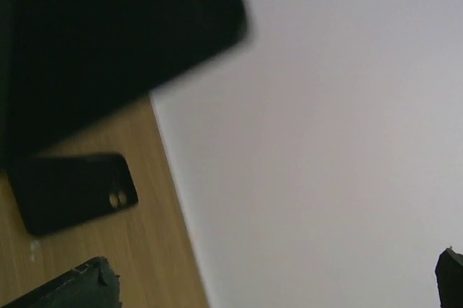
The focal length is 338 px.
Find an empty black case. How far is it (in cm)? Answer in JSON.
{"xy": [72, 190], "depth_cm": 36.5}
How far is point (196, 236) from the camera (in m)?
0.583
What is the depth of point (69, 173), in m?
0.369
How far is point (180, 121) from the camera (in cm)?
59.5
